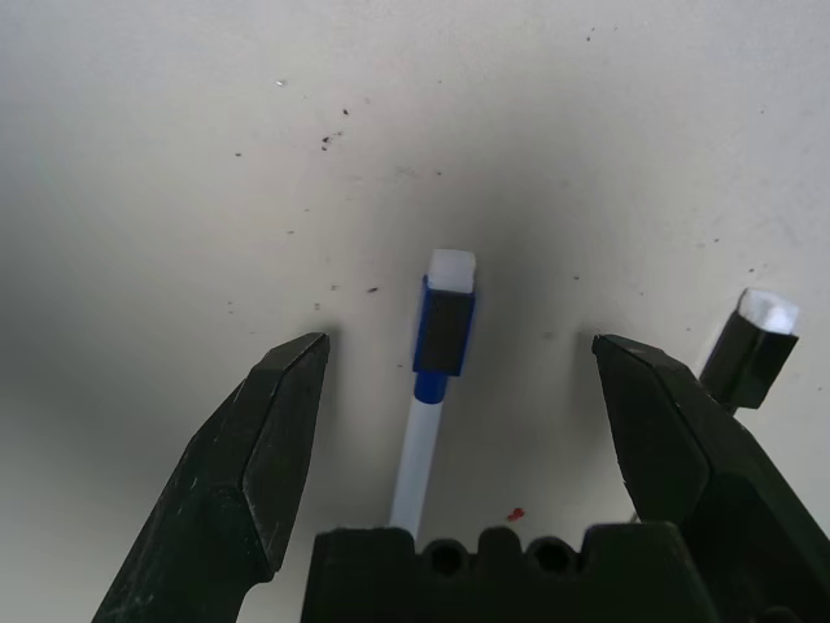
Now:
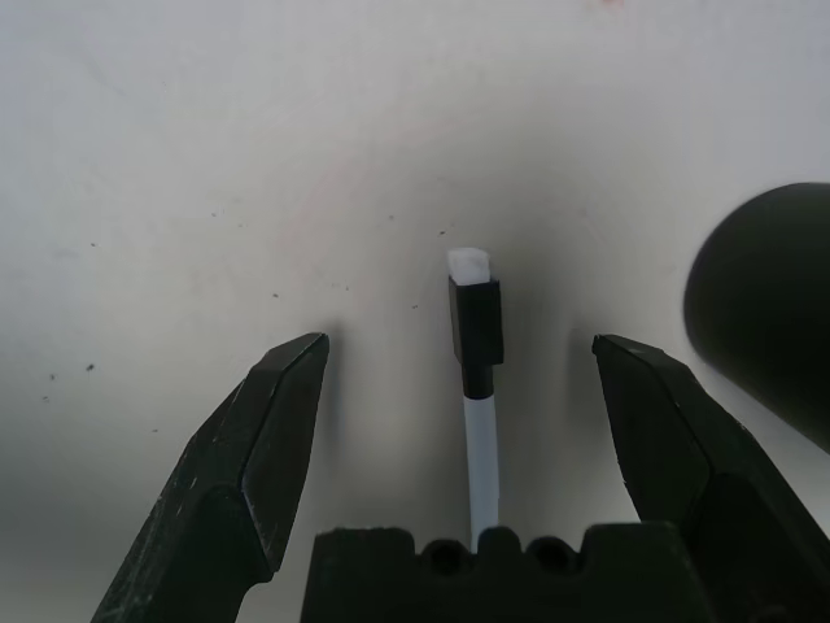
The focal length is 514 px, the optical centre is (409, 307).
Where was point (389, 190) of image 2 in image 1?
[755, 213]
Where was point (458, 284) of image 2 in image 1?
moved
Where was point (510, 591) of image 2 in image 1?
on the gripper
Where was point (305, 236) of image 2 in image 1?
[658, 231]
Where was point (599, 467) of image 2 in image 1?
hidden
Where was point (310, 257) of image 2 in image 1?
[651, 252]
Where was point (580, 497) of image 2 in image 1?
hidden
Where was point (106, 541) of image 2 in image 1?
[318, 454]
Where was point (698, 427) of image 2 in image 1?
on the gripper
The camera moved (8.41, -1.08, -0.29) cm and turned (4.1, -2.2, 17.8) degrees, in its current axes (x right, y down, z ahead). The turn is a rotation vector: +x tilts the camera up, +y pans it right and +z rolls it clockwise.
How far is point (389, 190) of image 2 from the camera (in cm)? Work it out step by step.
Same point in image 1: (755, 213)
Lens distortion: small
Without the rotation = (755, 213) rotated by (-4.1, 2.2, -17.8) degrees = (737, 144)
Shift in x = 737 - 389 = 348 px
Pixels from centre = 737 - 409 = 328 px
Depth = (focal length * move right - pixels from centre * move ahead) / shift = (514 * 8.41 - 328 * (-0.29)) / 348 = (4322.74 - (-95.12)) / 348 = 4417.86 / 348 = 12.7 cm
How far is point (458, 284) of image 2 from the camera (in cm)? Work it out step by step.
Same point in image 1: it moved, so can't triangulate
Estimated depth ≈ 12.9 cm
